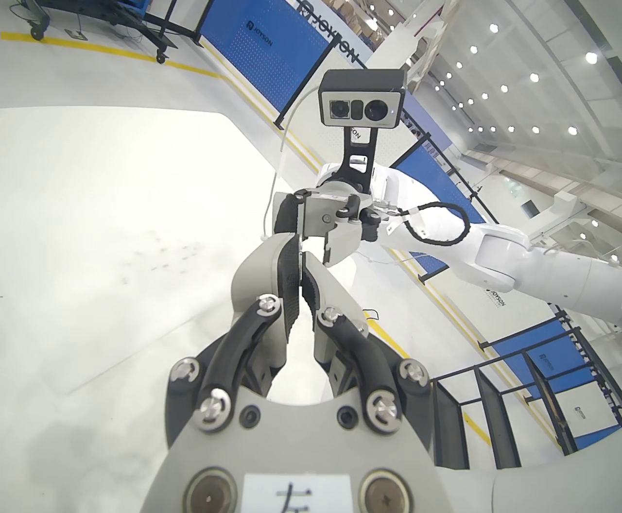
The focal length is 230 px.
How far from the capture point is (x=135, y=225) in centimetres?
30.0

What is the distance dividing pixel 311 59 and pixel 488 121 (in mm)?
5826

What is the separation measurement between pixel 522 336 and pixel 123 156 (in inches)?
184.13

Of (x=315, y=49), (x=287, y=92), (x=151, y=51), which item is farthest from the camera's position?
(x=287, y=92)

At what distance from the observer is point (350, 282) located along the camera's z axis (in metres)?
0.652

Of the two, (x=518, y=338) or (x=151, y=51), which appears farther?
(x=518, y=338)

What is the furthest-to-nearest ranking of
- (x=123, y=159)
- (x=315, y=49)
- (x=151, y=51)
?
(x=315, y=49) > (x=151, y=51) > (x=123, y=159)

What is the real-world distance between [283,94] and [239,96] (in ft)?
1.749

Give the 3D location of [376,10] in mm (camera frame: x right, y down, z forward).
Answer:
(1806, -6038, 5252)

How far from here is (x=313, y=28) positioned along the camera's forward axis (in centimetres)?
234.8

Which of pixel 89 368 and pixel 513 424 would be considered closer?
pixel 89 368

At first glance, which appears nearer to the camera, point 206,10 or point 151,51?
point 151,51

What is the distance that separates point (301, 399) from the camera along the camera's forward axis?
34.5cm

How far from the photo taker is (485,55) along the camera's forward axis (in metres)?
4.541

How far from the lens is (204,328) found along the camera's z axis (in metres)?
0.297

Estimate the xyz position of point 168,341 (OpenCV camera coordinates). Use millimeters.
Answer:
(-153, 97, 260)

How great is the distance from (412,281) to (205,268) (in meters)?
3.306

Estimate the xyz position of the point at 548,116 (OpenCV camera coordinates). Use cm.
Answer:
(496.5, -282.2, 419.1)

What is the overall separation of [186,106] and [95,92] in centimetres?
69.0

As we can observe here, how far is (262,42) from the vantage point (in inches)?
100.95

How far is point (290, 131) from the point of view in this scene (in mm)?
2965

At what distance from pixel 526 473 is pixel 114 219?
2.047 feet

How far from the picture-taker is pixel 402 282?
2936 millimetres
